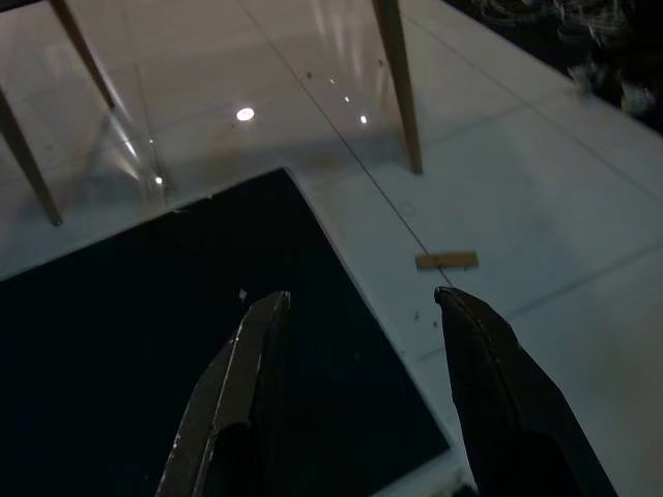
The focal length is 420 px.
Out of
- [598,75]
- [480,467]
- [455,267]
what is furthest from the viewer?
[598,75]

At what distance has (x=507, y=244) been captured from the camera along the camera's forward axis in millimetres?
955

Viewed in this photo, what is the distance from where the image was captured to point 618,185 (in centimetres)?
100.2

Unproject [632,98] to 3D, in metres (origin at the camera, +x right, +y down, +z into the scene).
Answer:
(0.819, -0.395, 1.141)

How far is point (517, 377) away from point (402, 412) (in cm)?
75.8

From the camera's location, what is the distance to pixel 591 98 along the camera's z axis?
3.967 feet

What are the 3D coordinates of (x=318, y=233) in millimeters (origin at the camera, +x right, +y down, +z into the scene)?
(-31, -26, 1046)

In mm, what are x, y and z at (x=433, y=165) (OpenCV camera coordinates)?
(278, -214, 1143)

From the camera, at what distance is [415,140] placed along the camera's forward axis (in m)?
1.058

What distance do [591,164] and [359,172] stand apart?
0.585m

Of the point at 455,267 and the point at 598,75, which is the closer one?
the point at 455,267

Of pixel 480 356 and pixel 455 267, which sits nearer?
pixel 480 356

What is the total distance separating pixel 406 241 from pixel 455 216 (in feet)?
0.456

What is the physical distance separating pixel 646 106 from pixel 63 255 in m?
1.607

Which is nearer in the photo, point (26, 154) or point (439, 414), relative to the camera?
point (439, 414)

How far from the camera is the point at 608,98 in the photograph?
119.5 cm

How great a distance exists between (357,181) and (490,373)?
108.4 cm

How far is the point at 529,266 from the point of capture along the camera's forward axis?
36.01 inches

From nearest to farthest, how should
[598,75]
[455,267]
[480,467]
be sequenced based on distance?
[480,467] → [455,267] → [598,75]

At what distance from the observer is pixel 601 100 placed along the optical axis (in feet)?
3.929

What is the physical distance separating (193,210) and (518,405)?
1.167m

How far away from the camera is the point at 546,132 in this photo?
115.5 cm

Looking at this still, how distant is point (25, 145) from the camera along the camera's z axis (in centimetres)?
103.3
